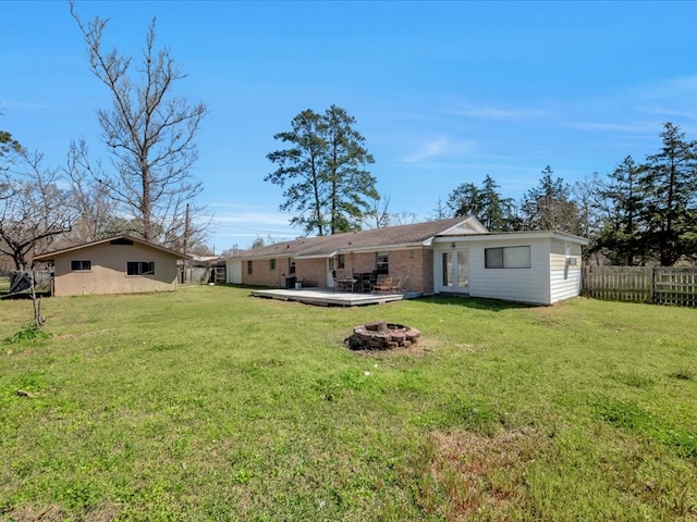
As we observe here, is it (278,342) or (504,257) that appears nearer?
(278,342)

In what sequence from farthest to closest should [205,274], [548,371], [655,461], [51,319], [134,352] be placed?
[205,274] > [51,319] > [134,352] > [548,371] > [655,461]

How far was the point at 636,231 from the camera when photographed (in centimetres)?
2402

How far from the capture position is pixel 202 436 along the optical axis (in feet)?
11.8

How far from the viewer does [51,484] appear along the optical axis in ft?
9.37

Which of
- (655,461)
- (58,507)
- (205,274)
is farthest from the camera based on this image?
(205,274)

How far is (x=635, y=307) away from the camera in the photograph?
40.2 ft

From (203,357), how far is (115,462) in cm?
338

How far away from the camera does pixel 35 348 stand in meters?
7.29

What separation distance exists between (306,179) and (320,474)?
3243cm

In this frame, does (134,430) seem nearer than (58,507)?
No

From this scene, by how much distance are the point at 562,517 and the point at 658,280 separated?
1471cm

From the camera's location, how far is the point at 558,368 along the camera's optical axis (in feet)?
18.7

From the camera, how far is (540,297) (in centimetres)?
1255

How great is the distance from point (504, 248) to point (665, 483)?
11478 mm

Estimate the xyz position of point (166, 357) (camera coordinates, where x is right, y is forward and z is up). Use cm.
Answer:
(-333, 652, -176)

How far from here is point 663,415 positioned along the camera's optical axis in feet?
13.0

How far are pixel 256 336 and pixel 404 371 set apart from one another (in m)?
3.98

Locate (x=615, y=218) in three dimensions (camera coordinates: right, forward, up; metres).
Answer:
(19.41, 25.98, 3.12)

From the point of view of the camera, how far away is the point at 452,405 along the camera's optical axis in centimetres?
428

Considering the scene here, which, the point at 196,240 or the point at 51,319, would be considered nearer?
the point at 51,319

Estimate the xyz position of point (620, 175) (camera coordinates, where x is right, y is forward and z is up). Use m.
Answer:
(20.18, 26.58, 6.35)

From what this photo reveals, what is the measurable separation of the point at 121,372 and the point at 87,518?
11.9ft
